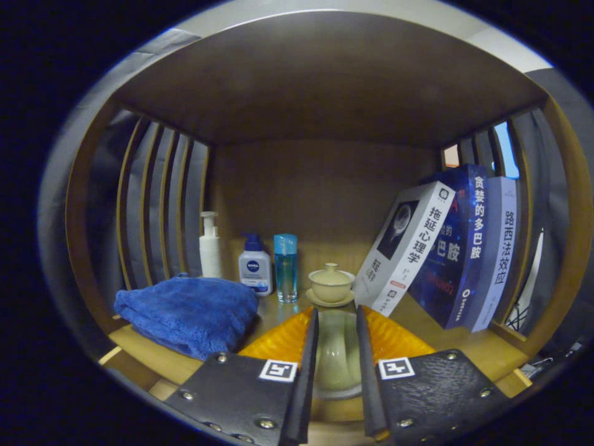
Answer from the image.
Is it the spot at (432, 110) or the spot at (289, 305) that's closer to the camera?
the spot at (432, 110)
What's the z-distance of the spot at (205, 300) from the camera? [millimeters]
232 mm
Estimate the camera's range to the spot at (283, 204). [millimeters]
428 mm
